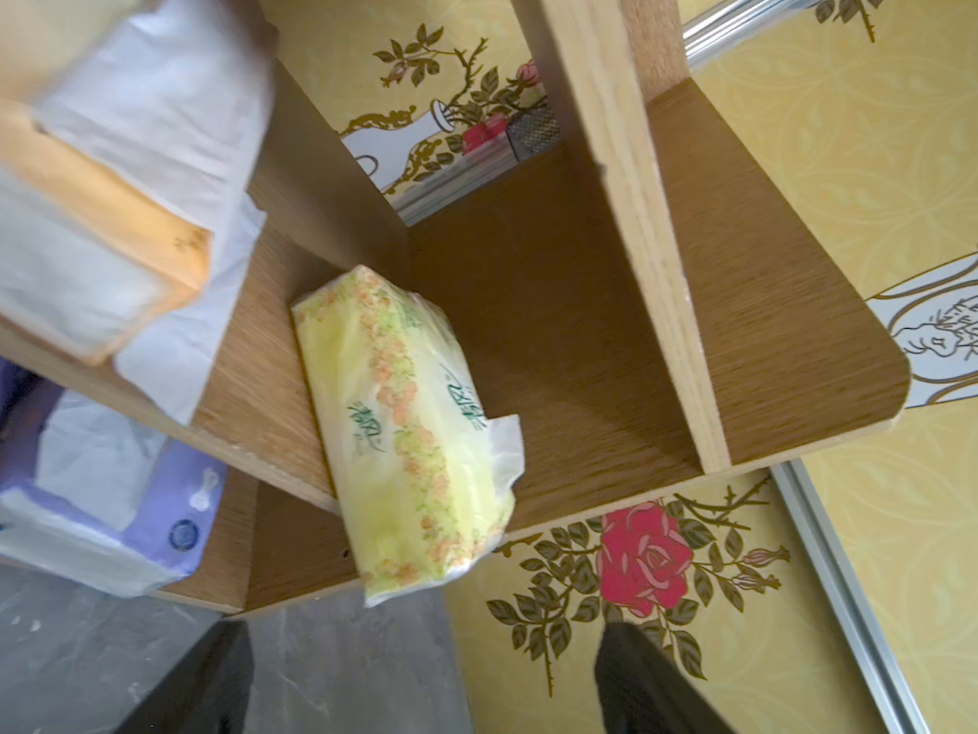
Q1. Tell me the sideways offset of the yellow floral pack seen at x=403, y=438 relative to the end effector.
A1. Left: 0.5 centimetres.

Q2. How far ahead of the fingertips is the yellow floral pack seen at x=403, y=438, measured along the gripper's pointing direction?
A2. Around 10.8 centimetres.

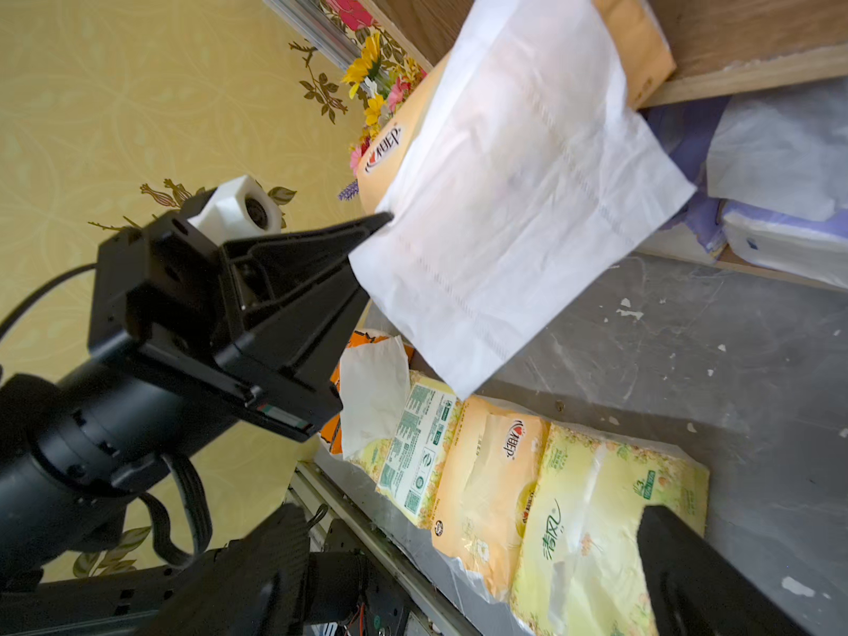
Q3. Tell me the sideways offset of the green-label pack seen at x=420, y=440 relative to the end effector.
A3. Left: 4.6 centimetres.

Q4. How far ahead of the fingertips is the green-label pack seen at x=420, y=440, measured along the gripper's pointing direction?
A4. Around 19.8 centimetres.

